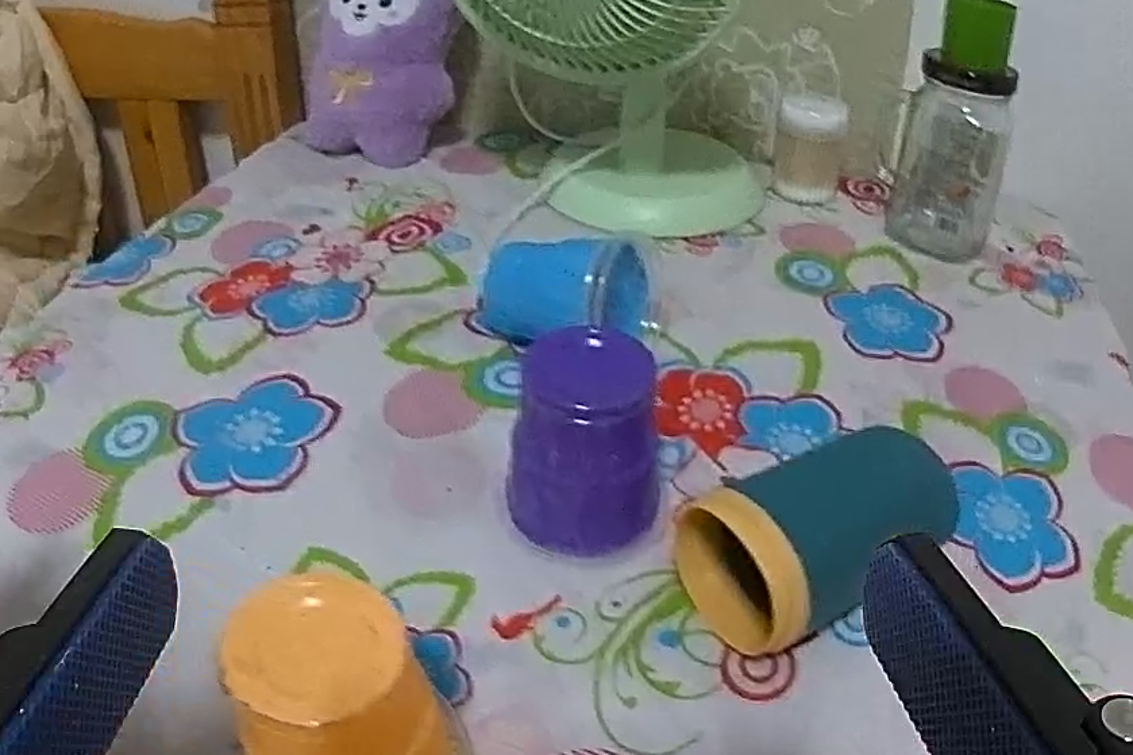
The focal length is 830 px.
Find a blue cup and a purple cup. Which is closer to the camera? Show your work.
Blue cup: at (563, 289), depth ~ 42.3 cm
Purple cup: at (582, 443), depth ~ 30.9 cm
Comparison: 30.9 < 42.3
Closer: purple cup
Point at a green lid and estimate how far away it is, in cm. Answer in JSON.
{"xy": [982, 31], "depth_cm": 47.9}
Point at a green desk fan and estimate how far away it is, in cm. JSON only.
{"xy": [604, 11], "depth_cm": 48.2}
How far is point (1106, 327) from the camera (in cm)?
47.6
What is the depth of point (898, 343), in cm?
46.7
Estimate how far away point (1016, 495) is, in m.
0.352
